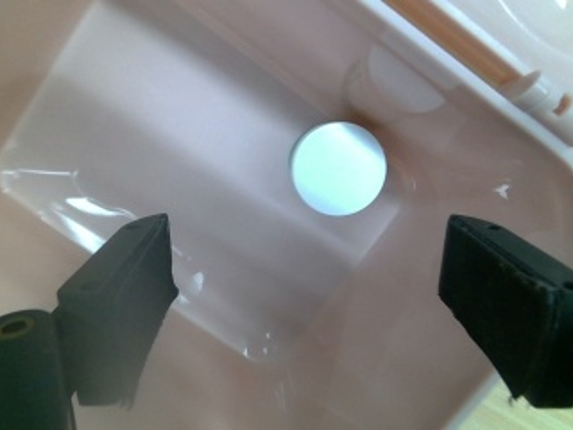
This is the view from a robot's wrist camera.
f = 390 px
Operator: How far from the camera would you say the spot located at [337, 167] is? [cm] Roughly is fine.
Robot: 17 cm.
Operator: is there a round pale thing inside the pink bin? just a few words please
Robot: yes, there is one
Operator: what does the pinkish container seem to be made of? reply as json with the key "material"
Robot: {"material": "plastic"}
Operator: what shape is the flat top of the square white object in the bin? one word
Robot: round
